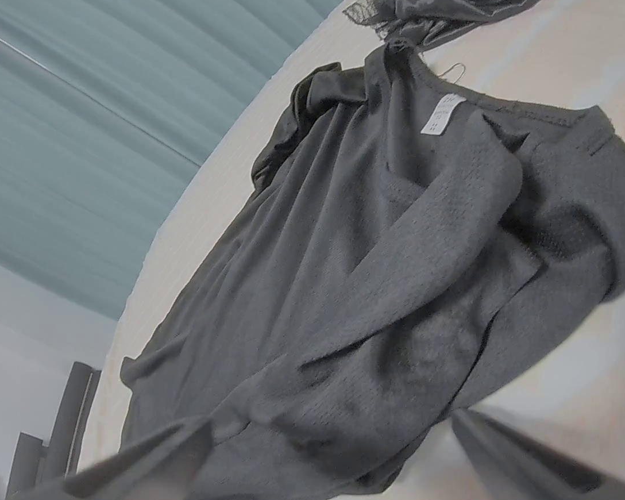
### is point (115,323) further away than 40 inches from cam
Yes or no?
Yes.

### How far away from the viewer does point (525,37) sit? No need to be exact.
About 0.14 metres.

